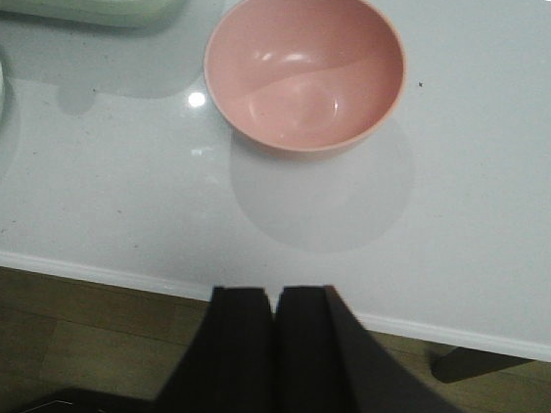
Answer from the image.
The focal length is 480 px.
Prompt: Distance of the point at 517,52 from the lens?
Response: 394 mm

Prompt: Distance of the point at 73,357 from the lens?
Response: 1086 mm

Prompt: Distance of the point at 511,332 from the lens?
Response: 315 mm

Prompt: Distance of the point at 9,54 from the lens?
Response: 389 mm

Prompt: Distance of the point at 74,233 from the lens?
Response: 335 mm

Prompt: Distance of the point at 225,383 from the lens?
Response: 77 mm

